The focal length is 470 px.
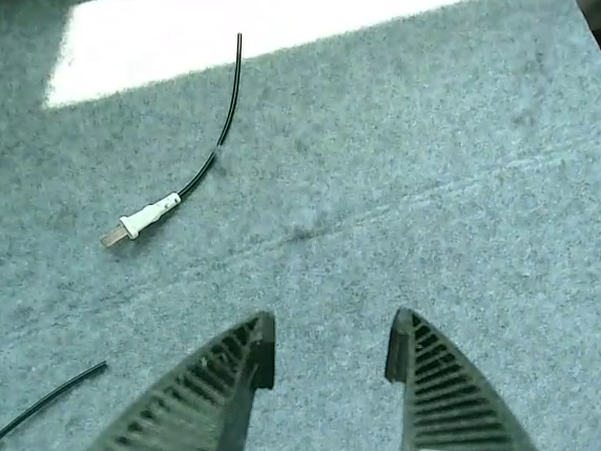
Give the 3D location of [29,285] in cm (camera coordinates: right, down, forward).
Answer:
(-16.2, 3.6, 29.0)

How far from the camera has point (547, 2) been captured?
0.368m

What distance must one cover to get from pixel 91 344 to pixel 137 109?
0.151 m

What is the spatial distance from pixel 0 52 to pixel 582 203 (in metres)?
0.411

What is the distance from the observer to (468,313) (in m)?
0.319

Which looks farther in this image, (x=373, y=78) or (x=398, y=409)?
(x=373, y=78)

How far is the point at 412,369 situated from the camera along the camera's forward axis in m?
0.102

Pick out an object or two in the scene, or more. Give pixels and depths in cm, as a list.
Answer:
- loose plug (140,224): 28.6 cm

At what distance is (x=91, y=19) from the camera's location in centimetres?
32.3

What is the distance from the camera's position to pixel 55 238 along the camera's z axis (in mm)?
296

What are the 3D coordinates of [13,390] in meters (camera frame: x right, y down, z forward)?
(-0.167, 0.096, 0.280)

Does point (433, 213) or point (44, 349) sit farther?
point (433, 213)

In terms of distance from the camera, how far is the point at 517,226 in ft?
1.094

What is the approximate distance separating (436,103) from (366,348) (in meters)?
0.181

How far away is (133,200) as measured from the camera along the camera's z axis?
0.306 m

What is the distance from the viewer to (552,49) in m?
0.361

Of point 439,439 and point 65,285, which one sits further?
point 65,285

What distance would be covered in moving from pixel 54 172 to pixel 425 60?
0.264 meters
